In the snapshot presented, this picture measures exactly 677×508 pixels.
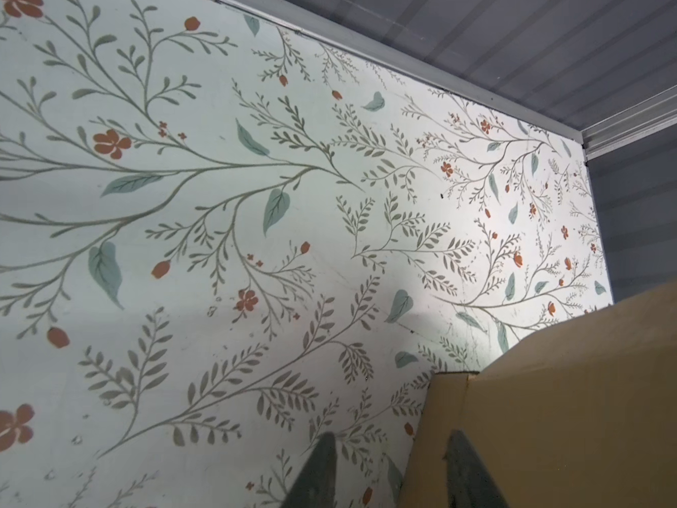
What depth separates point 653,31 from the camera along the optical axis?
0.326 meters

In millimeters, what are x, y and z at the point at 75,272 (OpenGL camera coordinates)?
(-127, -9, -190)

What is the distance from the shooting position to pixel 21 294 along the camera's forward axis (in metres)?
0.180

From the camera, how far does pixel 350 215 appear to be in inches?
10.53

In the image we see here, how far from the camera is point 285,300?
0.233 m

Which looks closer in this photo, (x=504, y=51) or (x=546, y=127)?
(x=504, y=51)

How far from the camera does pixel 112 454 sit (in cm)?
18.2

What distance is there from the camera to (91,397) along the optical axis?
0.602 feet

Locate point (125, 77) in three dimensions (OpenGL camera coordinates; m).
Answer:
(-0.118, 0.094, -0.216)

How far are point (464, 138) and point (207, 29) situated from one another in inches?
9.62

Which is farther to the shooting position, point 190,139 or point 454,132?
point 454,132

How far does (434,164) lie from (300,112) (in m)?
0.134

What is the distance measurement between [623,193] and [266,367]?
23.71 inches

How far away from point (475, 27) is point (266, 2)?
0.659 feet

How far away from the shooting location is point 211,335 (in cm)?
21.0

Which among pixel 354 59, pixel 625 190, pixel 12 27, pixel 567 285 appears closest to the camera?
pixel 12 27

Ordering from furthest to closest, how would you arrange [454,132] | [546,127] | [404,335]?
[546,127]
[454,132]
[404,335]

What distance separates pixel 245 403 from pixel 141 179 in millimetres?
133

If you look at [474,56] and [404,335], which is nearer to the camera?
[404,335]

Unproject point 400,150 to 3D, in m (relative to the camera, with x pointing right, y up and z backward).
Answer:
(0.058, 0.087, -0.303)

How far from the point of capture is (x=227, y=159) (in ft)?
0.766

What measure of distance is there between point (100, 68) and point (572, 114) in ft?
1.879

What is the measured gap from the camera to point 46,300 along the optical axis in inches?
7.23
